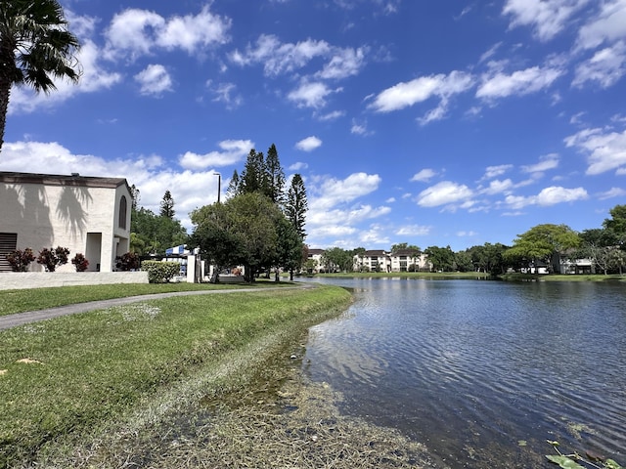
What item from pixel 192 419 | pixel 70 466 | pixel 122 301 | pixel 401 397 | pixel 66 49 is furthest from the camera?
pixel 66 49

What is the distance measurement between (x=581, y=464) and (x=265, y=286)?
27088 millimetres

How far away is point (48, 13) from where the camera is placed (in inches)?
666

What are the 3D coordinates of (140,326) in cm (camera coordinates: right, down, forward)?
(-490, 262, 1070)

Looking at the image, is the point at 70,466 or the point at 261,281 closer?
the point at 70,466

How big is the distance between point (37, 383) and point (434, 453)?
20.4 feet

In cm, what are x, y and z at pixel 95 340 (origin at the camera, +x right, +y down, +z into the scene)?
(-511, 249, 886)

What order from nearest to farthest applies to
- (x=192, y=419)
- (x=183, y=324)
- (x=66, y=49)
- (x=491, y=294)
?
(x=192, y=419)
(x=183, y=324)
(x=66, y=49)
(x=491, y=294)

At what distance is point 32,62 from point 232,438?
68.6 feet

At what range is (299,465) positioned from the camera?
480cm

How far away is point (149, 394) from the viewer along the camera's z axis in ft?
23.3

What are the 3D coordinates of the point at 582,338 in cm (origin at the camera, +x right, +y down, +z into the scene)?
(1032, 399, 1445)

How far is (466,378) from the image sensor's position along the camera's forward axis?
9289 mm

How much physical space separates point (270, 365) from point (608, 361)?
32.3 feet

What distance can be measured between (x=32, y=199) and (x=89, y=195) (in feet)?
10.2

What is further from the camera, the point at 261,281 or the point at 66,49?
the point at 261,281

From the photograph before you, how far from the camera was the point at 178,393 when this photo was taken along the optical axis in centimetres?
744

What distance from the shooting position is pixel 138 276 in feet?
72.8

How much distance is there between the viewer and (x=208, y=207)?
33.6 meters

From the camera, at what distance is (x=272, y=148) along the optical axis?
5503 cm

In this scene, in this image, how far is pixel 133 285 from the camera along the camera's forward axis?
2009 centimetres

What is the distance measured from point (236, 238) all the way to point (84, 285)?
12.4 metres

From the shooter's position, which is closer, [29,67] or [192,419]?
[192,419]
